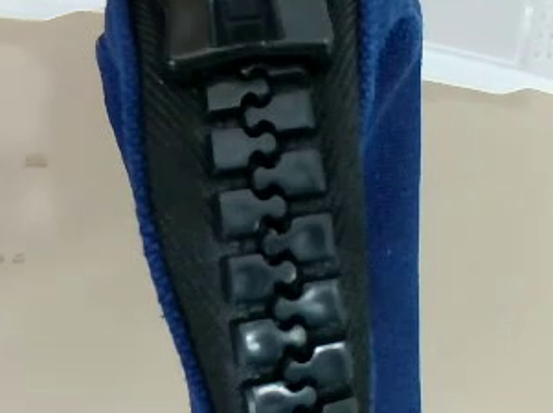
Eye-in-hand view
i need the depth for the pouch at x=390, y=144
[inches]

Maybe 5.0 inches.

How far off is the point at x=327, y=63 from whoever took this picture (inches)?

Approximately 3.4 inches.

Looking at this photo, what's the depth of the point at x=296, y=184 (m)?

Approximately 0.082 meters.

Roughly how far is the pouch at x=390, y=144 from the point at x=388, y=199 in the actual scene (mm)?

Somewhere around 12 millimeters.

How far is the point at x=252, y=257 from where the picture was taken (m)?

I'd say 0.081 meters.

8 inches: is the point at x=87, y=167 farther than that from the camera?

Yes.

